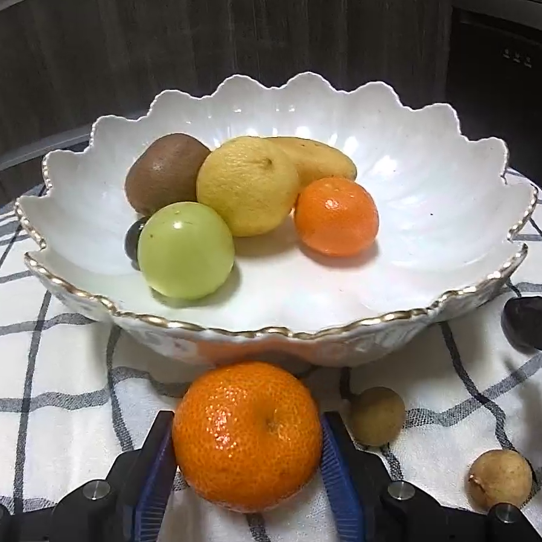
The green fruit at (186,251) has a width of 2 inches.
Of the mango at (322,154) and the lemon at (249,185), the one nearer the lens is the lemon.
Between the kiwi at (165,173) and the orange mandarin at (248,435), the greater distance from the camera belongs to the kiwi.
